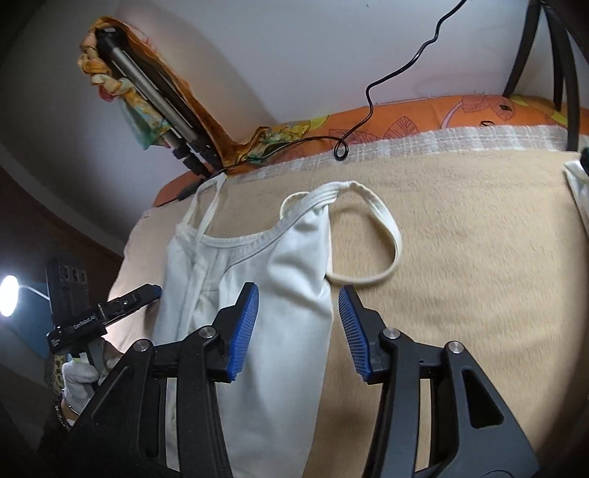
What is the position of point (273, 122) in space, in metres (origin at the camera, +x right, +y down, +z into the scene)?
(-0.034, -0.160, 0.303)

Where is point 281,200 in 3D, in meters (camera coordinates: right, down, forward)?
(-0.015, -0.030, 0.221)

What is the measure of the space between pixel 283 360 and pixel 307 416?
0.146 ft

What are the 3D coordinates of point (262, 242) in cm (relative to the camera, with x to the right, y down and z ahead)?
(-2.6, 0.8, 16.9)

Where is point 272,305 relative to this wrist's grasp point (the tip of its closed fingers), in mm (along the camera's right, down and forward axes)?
(-17, 15, 22)

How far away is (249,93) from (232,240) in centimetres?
20.0

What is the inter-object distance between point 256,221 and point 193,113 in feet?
0.59

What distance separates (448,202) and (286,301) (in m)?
0.14

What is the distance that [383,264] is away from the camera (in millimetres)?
141

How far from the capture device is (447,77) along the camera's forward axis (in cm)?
17.0

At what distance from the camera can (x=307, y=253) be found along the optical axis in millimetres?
144

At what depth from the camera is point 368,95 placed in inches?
7.83

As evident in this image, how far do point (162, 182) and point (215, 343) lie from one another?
55.1cm

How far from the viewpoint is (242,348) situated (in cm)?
7.9

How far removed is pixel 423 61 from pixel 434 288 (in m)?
0.23

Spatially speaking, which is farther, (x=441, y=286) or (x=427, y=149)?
(x=427, y=149)

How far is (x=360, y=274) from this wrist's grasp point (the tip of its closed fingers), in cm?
4.6

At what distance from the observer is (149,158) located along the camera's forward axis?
16.24 inches

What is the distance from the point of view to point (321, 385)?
11.8 centimetres

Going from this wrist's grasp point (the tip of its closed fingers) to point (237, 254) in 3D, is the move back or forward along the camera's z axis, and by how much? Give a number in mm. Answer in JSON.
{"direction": "forward", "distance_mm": 82}

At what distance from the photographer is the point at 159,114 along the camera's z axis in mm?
234

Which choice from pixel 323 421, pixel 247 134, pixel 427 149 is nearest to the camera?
pixel 323 421

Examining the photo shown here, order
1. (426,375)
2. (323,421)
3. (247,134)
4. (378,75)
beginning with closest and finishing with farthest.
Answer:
(426,375) < (323,421) < (378,75) < (247,134)

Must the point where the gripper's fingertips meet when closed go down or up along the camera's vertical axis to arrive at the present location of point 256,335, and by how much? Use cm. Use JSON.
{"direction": "down", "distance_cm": 3.9}

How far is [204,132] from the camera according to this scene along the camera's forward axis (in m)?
0.28

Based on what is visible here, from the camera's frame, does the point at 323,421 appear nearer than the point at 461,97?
Yes

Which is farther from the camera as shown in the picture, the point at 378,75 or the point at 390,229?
the point at 378,75
